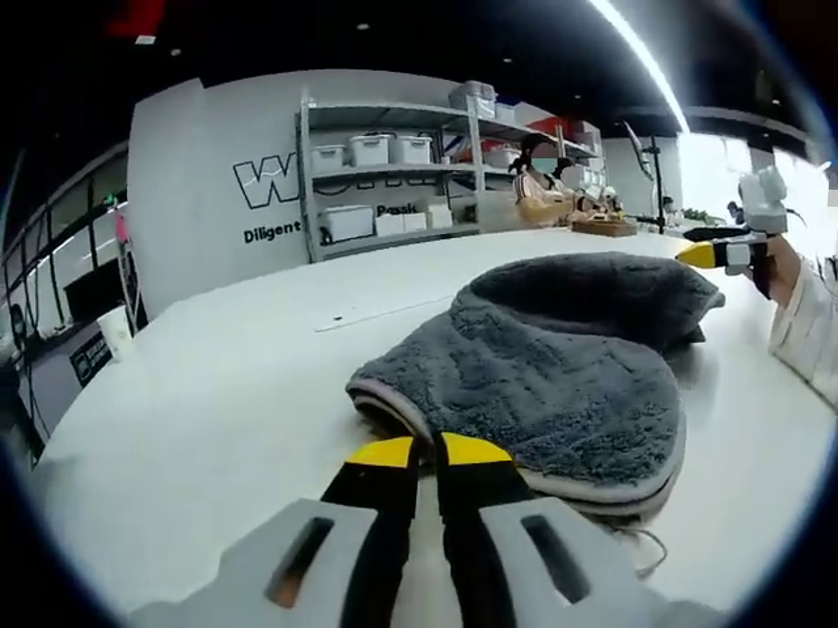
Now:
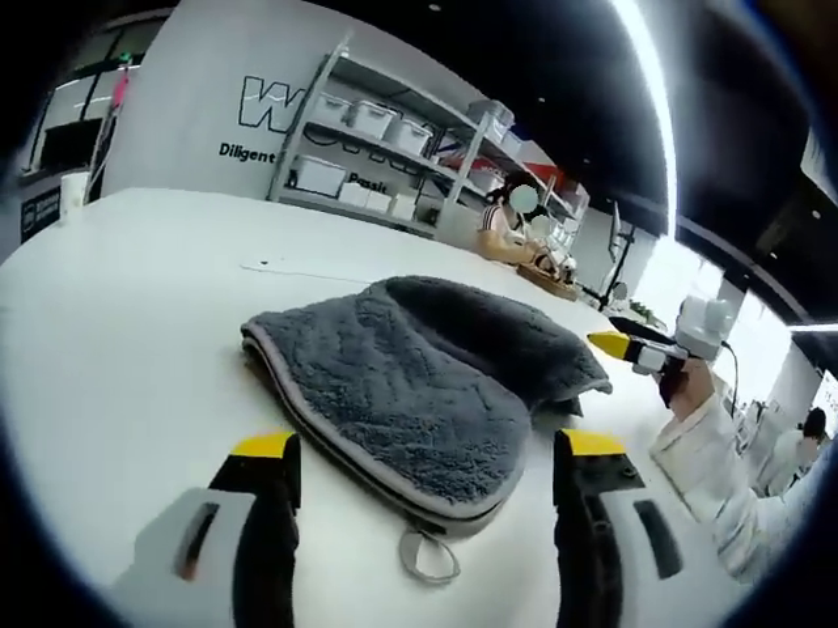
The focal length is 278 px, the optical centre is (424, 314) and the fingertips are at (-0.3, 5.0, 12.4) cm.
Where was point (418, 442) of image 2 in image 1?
[582, 437]
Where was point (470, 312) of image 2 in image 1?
[566, 280]
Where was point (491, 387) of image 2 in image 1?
[622, 348]
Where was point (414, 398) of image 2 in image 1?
[558, 392]
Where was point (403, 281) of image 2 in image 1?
[488, 278]
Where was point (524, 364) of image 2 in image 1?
[637, 311]
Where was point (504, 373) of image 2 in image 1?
[624, 328]
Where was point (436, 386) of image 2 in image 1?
[572, 370]
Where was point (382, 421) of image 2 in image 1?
[539, 432]
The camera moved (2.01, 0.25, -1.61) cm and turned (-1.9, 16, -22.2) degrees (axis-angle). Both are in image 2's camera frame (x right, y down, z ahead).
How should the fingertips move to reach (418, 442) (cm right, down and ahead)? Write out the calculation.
Match in image 1: (582, 437)
Lens distortion: too large to triangulate
Depth: about 12.8 cm
Right of the camera: about -0.3 cm
Down from the camera: about 6.4 cm
Offset = (right, down, depth) - fingertips = (-0.3, 6.4, 12.8) - (-0.3, 5.0, 12.4) = (0.0, 1.4, 0.4) cm
Between the fingers? maybe
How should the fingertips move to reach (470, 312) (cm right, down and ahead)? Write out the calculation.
Match in image 1: (566, 280)
Lens distortion: too large to triangulate
Depth: about 23.1 cm
Right of the camera = (x - centre x) * depth / focal length = (470 - 424) * 23.1 / 278 = 3.8 cm
Down from the camera = (y - centre y) * depth / focal length = (312 - 314) * 23.1 / 278 = -0.2 cm
Offset = (right, down, depth) - fingertips = (3.8, -0.2, 23.1) - (-0.3, 5.0, 12.4) = (4.1, -5.2, 10.7) cm
Between the fingers? no
